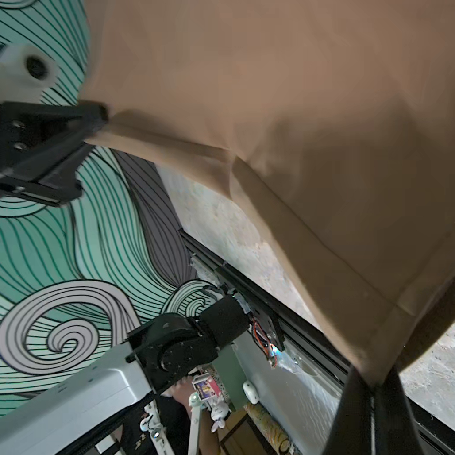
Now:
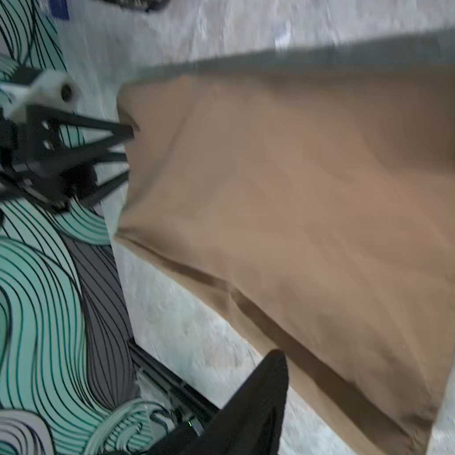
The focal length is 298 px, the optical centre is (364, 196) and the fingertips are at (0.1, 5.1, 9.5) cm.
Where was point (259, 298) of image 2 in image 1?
[252, 156]
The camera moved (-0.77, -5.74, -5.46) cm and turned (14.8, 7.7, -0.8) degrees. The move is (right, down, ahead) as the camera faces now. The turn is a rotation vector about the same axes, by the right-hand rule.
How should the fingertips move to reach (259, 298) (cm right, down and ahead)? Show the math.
Same point in image 1: (252, 156)
Lens distortion: small, but non-square pixels can throw off triangulation
Depth ≈ 26.9 cm
Right of the camera ≈ -9.5 cm
Down from the camera ≈ 8.6 cm
Offset = (right, down, depth) - fingertips = (-9.5, 8.6, 26.9) - (0.1, 5.1, 9.5) = (-9.6, 3.5, 17.4) cm
Would the fingertips close on that exact spot? no
